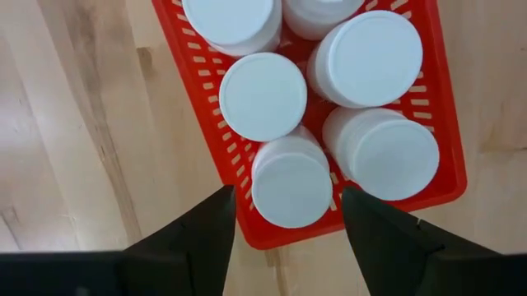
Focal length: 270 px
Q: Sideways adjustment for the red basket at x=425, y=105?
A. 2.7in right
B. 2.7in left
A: A
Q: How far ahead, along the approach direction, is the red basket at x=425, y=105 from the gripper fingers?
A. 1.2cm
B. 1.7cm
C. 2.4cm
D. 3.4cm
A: D
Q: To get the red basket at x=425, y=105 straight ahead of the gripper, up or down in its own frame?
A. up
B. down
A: A
